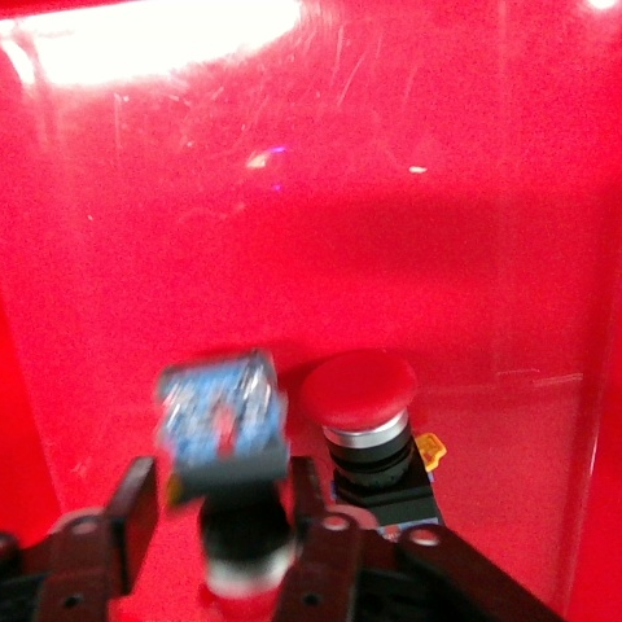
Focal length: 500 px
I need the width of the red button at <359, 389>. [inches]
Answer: 1.6 in.
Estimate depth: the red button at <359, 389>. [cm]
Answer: 17.5 cm.
